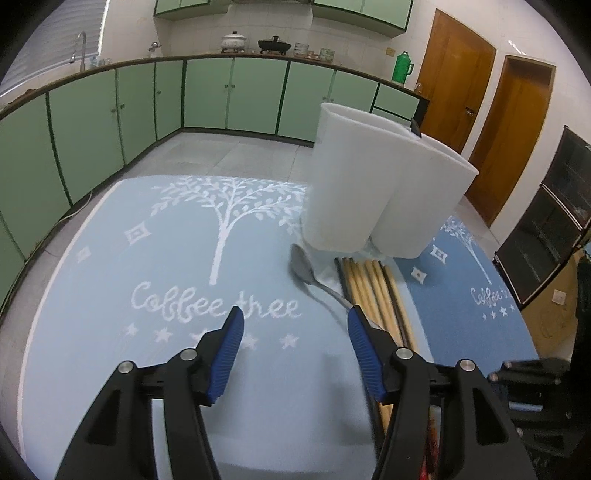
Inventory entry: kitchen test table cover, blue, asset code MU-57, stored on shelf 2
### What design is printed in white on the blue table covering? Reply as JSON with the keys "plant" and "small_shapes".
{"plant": "tree", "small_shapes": "stars"}

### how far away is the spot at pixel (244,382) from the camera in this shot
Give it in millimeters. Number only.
118

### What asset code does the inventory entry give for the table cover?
Asset code MU-57

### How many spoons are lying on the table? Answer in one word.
One

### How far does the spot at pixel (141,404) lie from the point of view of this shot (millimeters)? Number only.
51

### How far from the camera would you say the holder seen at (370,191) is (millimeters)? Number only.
162

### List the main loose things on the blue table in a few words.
Two white cups, a spoon, some thin sticks

